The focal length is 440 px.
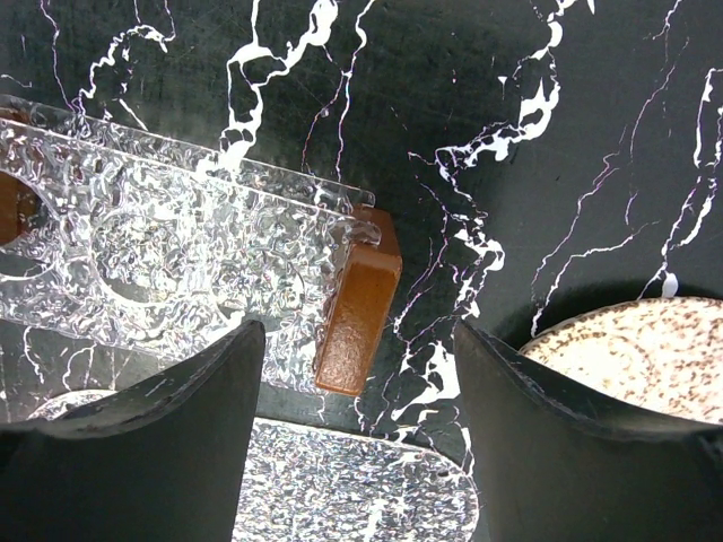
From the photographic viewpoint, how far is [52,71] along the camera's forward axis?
0.198m

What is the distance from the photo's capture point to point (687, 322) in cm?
24.0

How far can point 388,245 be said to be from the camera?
0.163 metres

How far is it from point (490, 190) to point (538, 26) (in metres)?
0.074

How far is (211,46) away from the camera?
19.5 centimetres

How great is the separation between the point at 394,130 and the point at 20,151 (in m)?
0.146

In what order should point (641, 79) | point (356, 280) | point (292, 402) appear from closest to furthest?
1. point (356, 280)
2. point (641, 79)
3. point (292, 402)

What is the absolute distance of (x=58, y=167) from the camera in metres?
0.149

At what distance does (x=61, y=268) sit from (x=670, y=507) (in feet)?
0.613

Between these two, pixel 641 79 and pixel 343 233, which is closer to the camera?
pixel 343 233

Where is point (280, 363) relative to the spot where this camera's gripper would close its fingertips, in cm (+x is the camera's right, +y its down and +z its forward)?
(-3.2, 1.5, 2.7)

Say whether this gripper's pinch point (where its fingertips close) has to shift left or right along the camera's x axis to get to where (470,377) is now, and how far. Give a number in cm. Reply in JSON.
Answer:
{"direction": "right", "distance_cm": 3.1}

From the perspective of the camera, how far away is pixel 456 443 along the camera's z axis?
0.276 m

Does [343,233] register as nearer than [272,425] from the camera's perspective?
Yes

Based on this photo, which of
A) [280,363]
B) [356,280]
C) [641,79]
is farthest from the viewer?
[641,79]

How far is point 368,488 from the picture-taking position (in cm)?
28.6

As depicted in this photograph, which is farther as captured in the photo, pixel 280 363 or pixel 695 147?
pixel 695 147

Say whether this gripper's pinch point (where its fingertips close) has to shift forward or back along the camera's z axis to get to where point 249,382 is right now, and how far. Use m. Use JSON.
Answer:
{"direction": "back", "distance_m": 0.022}

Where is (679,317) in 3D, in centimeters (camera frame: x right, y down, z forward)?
(17.2, 2.3, 24.0)

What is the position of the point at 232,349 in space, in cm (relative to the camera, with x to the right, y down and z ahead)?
(-3.4, 1.9, 11.4)

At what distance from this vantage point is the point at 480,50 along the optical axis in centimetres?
19.7

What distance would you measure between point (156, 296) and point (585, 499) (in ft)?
0.501

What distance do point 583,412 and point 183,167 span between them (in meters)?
0.202

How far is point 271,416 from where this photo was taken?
26.7cm

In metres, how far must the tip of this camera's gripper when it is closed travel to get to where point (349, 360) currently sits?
0.018

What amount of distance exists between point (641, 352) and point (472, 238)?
0.389ft

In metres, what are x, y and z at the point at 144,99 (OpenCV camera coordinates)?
(-0.103, -0.081, 0.203)
